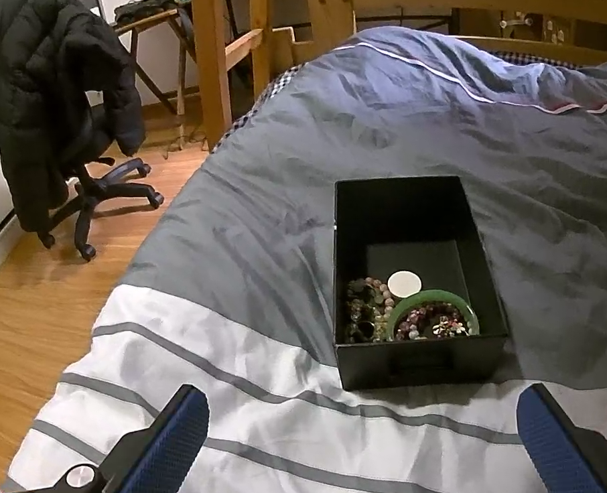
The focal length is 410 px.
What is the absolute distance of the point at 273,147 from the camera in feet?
1.546

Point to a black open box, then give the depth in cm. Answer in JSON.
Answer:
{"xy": [410, 205], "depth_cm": 38.3}

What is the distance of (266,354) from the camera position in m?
0.316

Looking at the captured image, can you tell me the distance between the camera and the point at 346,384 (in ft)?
0.944

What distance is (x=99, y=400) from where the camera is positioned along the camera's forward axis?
0.259 meters

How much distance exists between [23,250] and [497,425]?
6.669 ft

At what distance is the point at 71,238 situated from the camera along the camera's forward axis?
1.594 meters

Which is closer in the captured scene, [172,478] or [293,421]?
[172,478]

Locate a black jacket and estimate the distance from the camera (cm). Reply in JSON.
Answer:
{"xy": [41, 91], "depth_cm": 101.8}

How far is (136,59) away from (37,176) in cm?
137.4

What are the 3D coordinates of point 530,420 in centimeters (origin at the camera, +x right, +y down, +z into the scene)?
(6.1, 4.7, 9.3)

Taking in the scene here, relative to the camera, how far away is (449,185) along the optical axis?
366mm

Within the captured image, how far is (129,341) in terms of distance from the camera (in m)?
0.285

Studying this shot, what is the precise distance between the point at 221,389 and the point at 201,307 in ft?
0.242

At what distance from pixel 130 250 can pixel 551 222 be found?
4.565ft

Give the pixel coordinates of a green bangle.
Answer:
(435, 299)

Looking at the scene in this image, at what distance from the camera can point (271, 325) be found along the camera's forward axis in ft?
1.094

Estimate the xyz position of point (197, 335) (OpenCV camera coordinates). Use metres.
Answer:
(-0.083, 0.067, 0.309)

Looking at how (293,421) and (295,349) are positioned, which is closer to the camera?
(293,421)

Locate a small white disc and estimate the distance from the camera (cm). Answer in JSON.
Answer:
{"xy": [405, 280], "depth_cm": 36.3}

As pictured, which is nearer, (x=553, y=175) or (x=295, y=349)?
(x=295, y=349)
